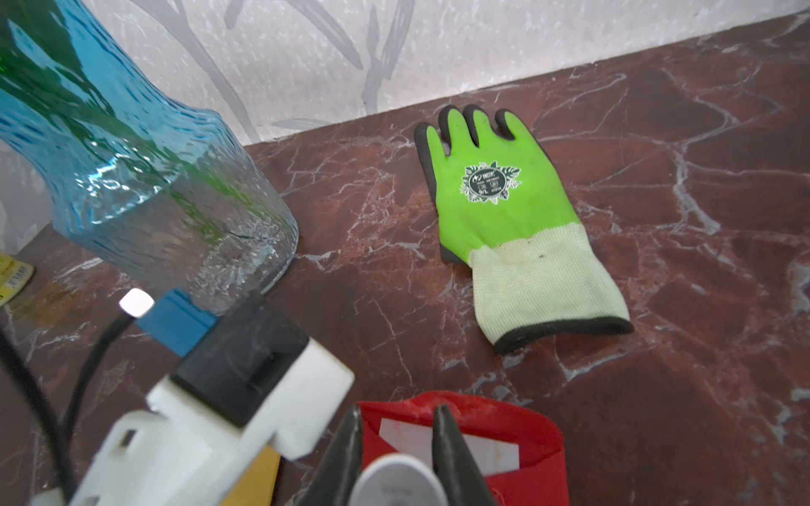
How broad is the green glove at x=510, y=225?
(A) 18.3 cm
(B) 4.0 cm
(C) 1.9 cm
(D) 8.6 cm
(D)
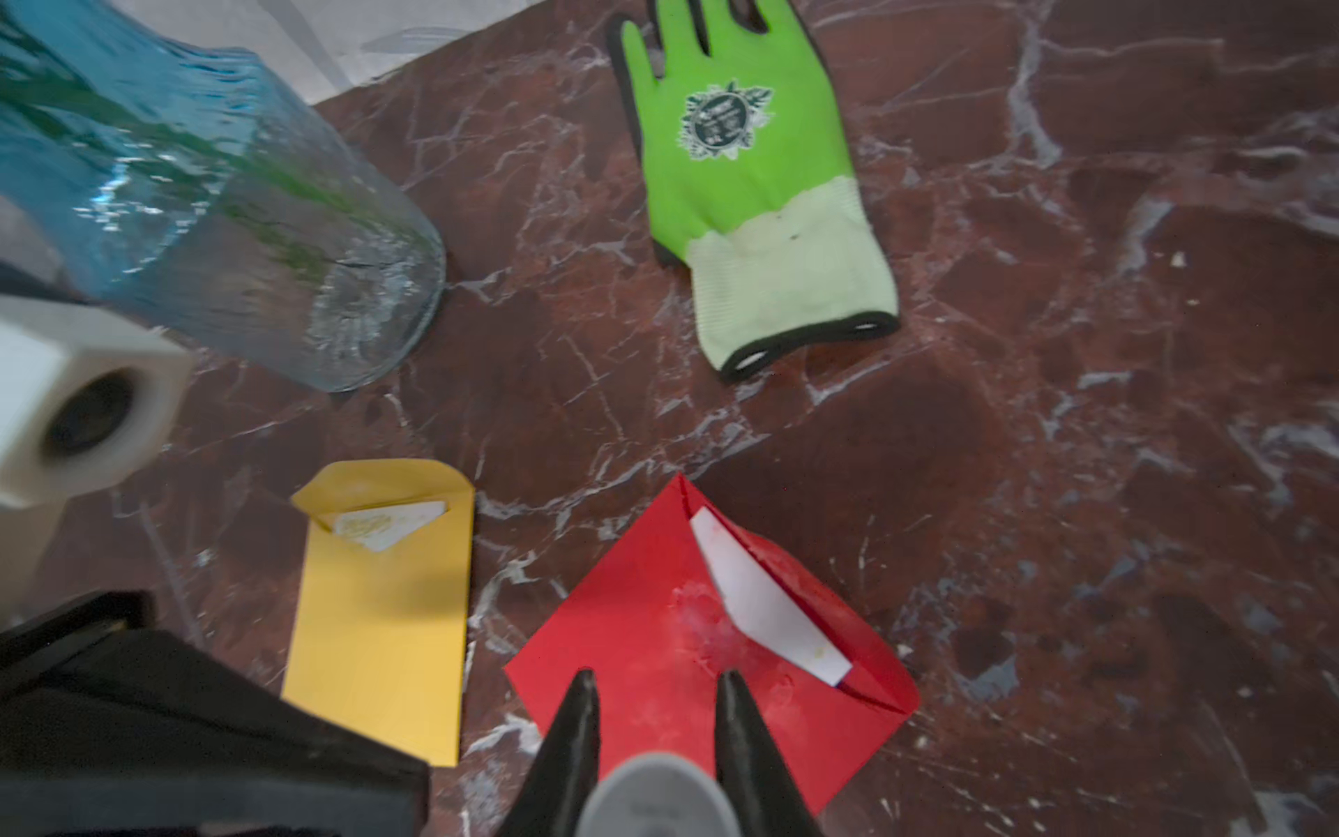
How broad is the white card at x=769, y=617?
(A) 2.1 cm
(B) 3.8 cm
(A)
